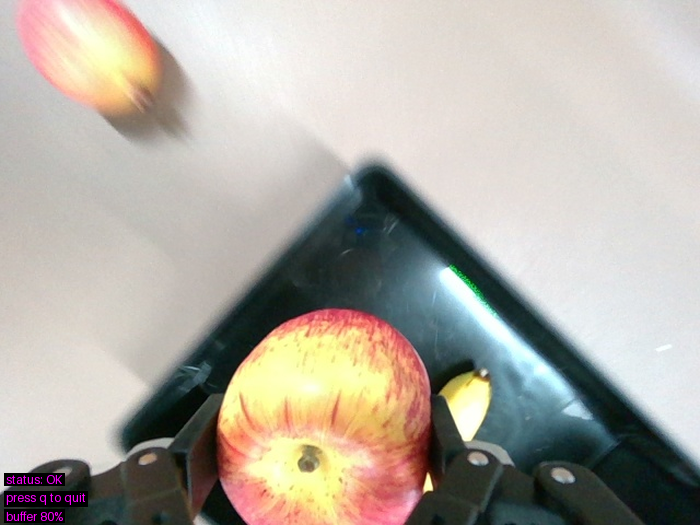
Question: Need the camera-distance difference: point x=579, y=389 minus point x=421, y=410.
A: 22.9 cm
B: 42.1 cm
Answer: A

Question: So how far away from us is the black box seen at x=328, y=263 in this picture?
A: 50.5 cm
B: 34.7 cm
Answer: B

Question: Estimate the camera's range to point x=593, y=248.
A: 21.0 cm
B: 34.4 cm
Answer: B

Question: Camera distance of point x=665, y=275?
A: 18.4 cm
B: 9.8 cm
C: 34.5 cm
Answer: C

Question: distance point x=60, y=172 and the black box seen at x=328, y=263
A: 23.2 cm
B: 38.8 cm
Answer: A

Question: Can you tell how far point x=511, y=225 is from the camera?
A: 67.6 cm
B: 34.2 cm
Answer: B

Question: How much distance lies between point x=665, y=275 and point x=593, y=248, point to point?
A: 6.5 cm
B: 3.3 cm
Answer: A

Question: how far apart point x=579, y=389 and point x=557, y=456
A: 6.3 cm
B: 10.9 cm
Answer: A

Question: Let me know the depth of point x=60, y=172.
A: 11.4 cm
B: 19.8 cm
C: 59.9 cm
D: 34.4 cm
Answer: D

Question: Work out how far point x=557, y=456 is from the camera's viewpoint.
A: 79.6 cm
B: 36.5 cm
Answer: B

